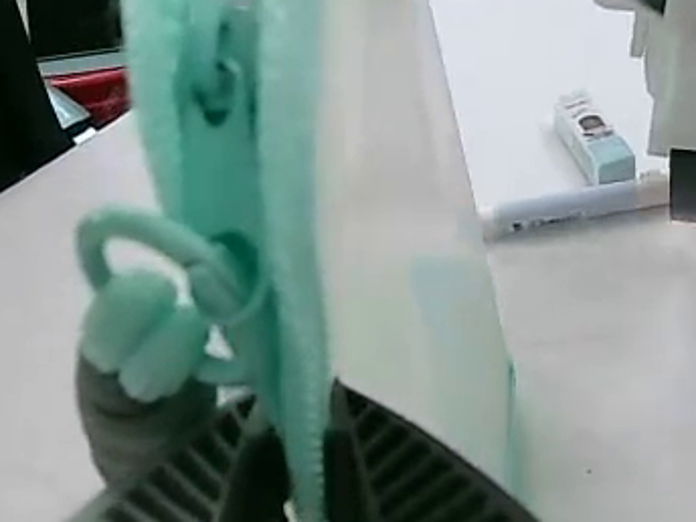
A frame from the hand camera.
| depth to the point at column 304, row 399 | 12.0 cm |
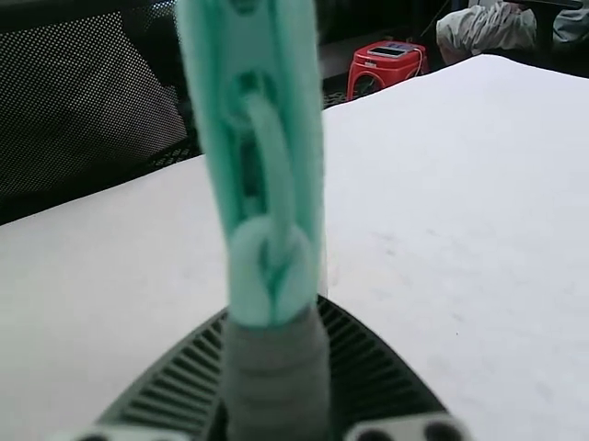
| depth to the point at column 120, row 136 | 57.6 cm |
